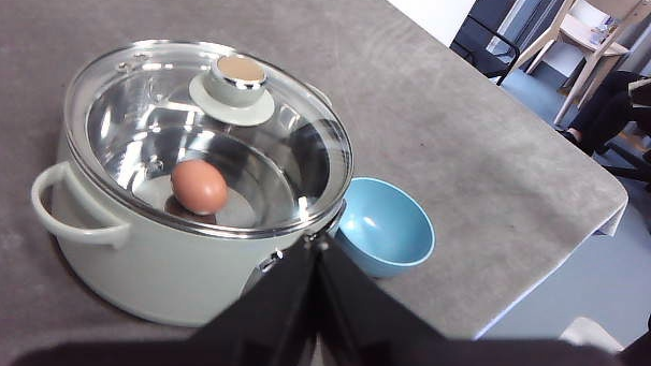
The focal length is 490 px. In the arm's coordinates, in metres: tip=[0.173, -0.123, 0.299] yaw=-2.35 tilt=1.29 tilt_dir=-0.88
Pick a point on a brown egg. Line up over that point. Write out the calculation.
Brown egg: at (198, 187)
Where the gripper would land: below the image
Error right in the image ≈ -0.039 m
Error up in the image ≈ 0.233 m
Image right, in the arm's axes = (cos(yaw), sin(yaw)) = (cos(-2.35), sin(-2.35)) = (-0.703, -0.711)
Image up, in the arm's axes = (-sin(yaw), cos(yaw)) = (0.711, -0.703)
Move = error right × image right + error up × image up = -0.039 × (-0.703, -0.711) + 0.233 × (0.711, -0.703) = (0.193, -0.136) m
Goal = tip + move = (0.173, -0.123) + (0.193, -0.136) = (0.366, -0.259) m
Distance to move = √(0.193² + (-0.136)²) = 0.236 m
Lined up before the move (within 0.02 m)? 0.236 ≥ 0.02, so no
